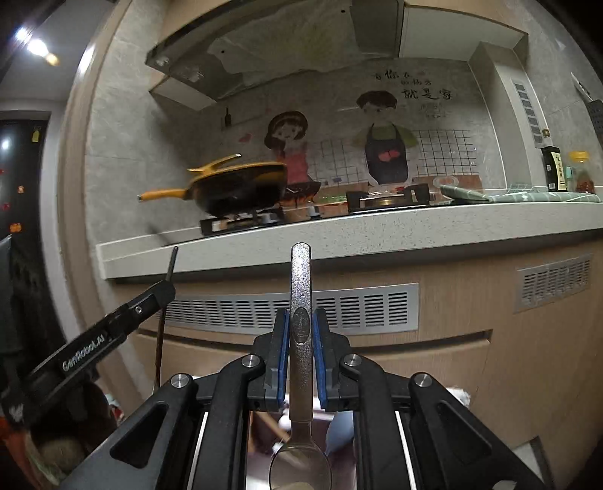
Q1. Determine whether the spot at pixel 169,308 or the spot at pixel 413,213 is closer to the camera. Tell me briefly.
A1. The spot at pixel 413,213 sits closer.

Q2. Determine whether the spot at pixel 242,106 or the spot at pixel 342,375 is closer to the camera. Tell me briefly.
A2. The spot at pixel 342,375 sits closer.

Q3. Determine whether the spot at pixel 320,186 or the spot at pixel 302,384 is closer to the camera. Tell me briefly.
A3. The spot at pixel 302,384 sits closer.

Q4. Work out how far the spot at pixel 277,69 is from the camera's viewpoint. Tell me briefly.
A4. Close to 73.2 cm.

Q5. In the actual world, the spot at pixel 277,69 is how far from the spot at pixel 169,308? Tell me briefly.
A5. Roughly 95.5 cm in a straight line.

